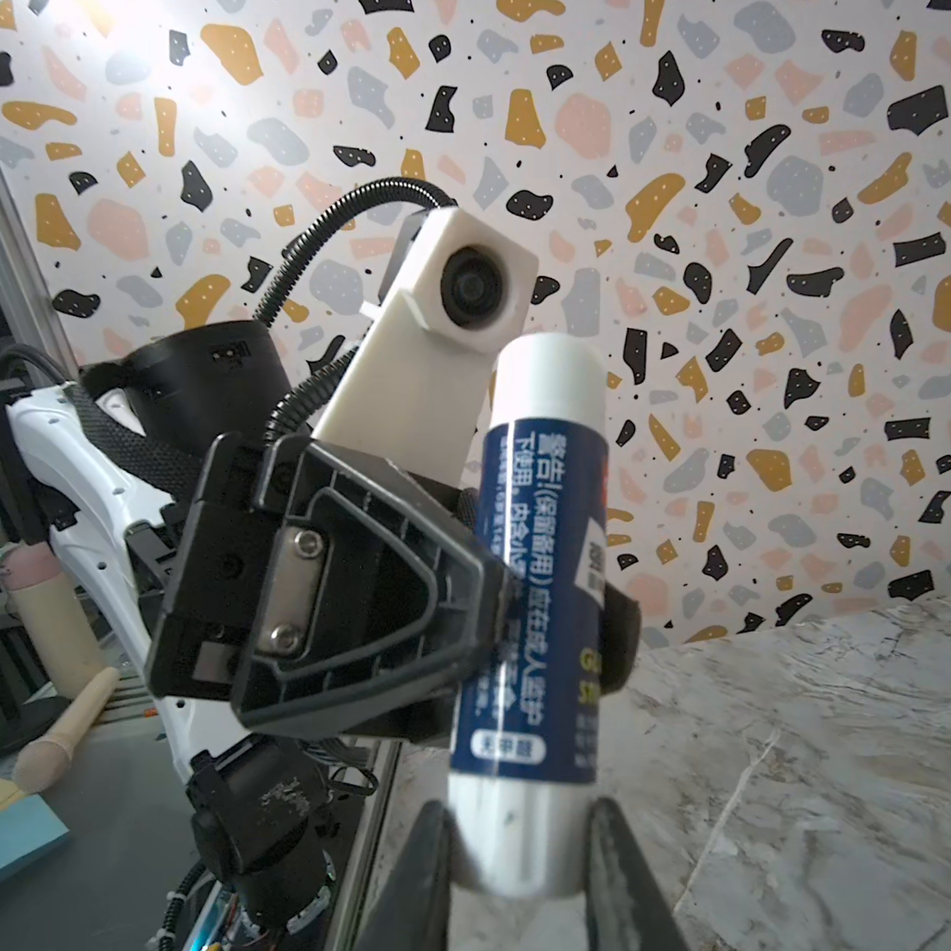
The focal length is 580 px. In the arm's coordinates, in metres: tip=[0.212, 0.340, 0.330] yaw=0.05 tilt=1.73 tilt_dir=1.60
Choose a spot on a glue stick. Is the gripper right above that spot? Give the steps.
Glue stick: pixel (524, 731)
Going straight down, the gripper lands at: (513, 830)
Error right in the picture ≈ 0.005 m
Error up in the picture ≈ -0.001 m
Picture right, in the arm's axes = (cos(yaw), sin(yaw)) = (cos(0.05), sin(0.05)) = (0.999, 0.050)
Picture up, in the arm's axes = (-sin(yaw), cos(yaw)) = (-0.050, 0.999)
Move = error right × picture right + error up × picture up = 0.005 × (0.999, 0.050) + (-0.001) × (-0.050, 0.999) = (0.005, -0.001) m
Goal = tip + move = (0.212, 0.340) + (0.005, -0.001) = (0.217, 0.339) m
Length of the move = √(0.005² + (-0.001)²) = 0.005 m
Lined up (within 0.02 m)? 0.005 < 0.02, so yes
